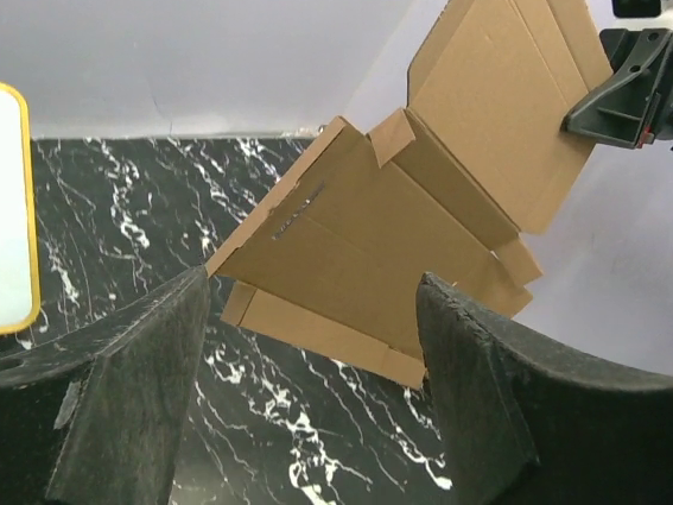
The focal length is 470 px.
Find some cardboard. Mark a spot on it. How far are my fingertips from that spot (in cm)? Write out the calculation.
Where the fingertips would meet: pixel (309, 282), depth ≈ 14.9 cm
Cardboard: pixel (470, 166), depth ≈ 33.2 cm
Ahead = object depth - fingertip depth = 33.2 - 14.9 = 18.3 cm
Right of the fingertips ≈ 11.3 cm
Down from the fingertips ≈ -5.9 cm
Straight-line distance = √(ahead² + right² + down²) = √(18.3² + 11.3² + (-5.9)²) = 22.3 cm
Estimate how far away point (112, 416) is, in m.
0.081
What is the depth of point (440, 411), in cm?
11.8
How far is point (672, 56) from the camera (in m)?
0.395
